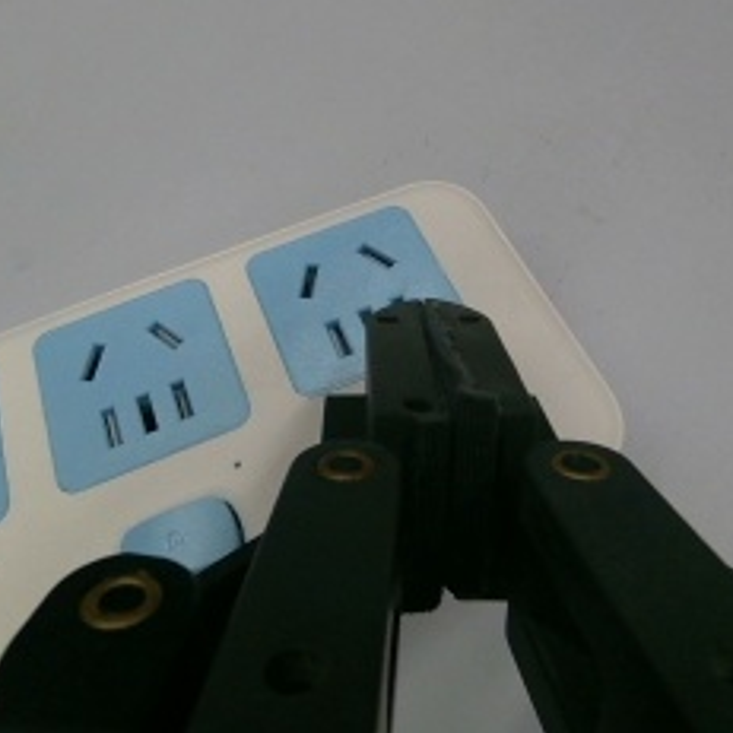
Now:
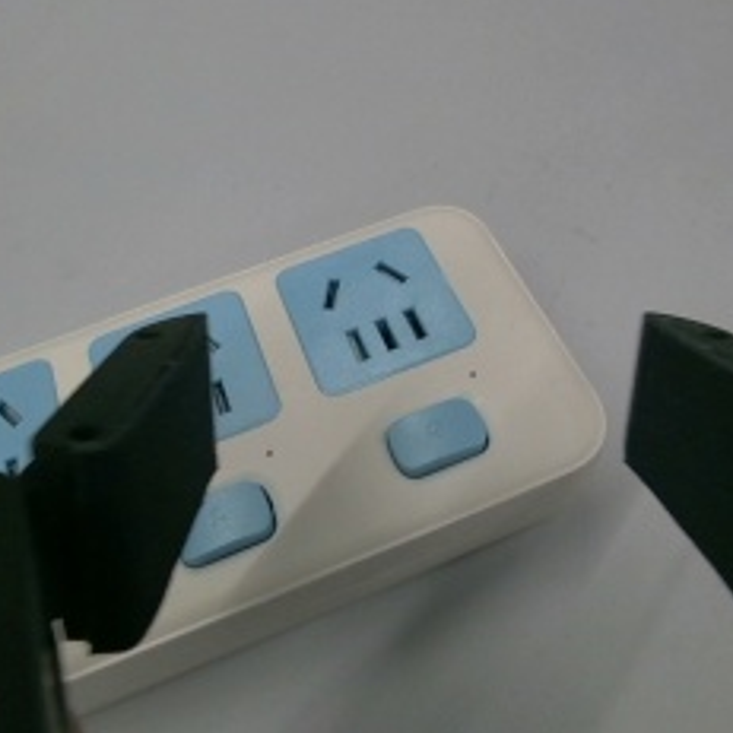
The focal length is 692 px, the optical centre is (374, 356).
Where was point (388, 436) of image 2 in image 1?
hidden
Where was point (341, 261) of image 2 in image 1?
[320, 244]
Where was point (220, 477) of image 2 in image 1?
[178, 494]
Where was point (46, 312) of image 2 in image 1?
out of view
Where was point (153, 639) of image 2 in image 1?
hidden
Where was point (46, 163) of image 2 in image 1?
[0, 144]
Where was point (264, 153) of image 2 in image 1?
[239, 131]
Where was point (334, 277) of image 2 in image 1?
[313, 262]
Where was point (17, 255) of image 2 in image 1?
out of view
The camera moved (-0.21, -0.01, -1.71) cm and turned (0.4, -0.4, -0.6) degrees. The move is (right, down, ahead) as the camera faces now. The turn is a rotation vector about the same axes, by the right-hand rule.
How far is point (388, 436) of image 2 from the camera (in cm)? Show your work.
Match in image 1: hidden, so can't triangulate
Estimated depth ≈ 13.2 cm
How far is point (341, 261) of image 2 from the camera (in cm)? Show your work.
Match in image 1: (320, 244)
Lens distortion: small
With the camera's turn undone = (320, 244) rotated by (-0.4, 0.4, 0.6) degrees = (326, 248)
Shift in x = 326 − 341 = -15 px
Pixels from centre = 326 − 374 = -48 px
Depth = (focal length × move right − pixels from centre × move ahead) ÷ shift = (692 × (-0.21) − (-48) × (-1.71)) ÷ (-15) = (-145.32 − 82.08) ÷ (-15) = -227.4 ÷ (-15) = 15.2 cm
